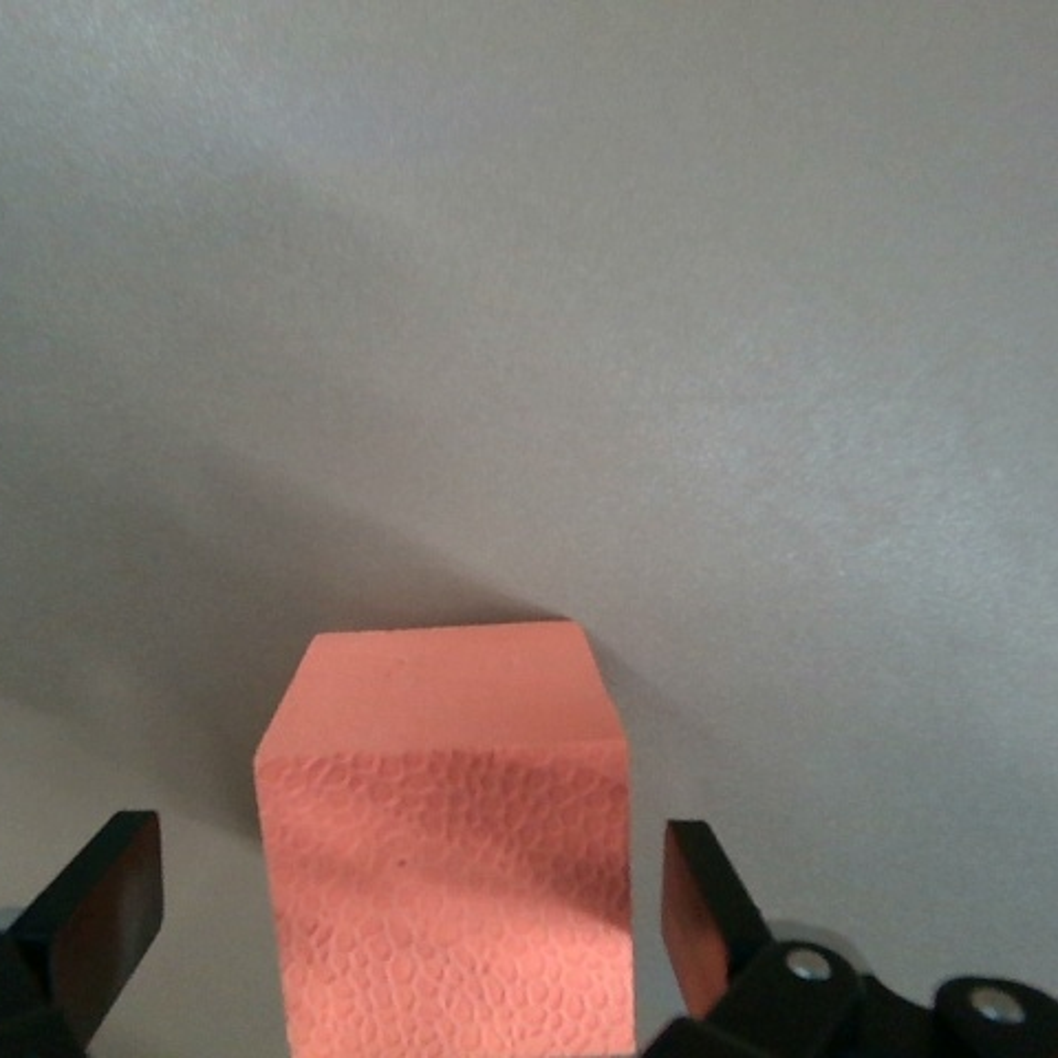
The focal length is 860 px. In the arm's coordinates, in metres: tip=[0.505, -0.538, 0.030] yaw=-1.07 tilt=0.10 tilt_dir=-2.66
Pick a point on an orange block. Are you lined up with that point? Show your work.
Orange block: pixel (444, 838)
Going straight down, the gripper lands at: (413, 861)
Gap right in the image: about 0.007 m
Gap up in the image: about 0.021 m
Image right, in the arm's axes = (cos(yaw), sin(yaw)) = (cos(-1.07), sin(-1.07)) = (0.480, -0.877)
Image up, in the arm's axes = (-sin(yaw), cos(yaw)) = (0.877, 0.480)
Move = gap right * image right + gap up * image up = 0.007 * (0.480, -0.877) + 0.021 * (0.877, 0.480) = (0.022, 0.004) m
Target = tip + move = (0.505, -0.538) + (0.022, 0.004) = (0.527, -0.534) m
Distance to move = sqrt(0.022^2 + 0.004^2) = 0.022 m
Lined up (within 0.02 m)? 0.022 >= 0.02, so no
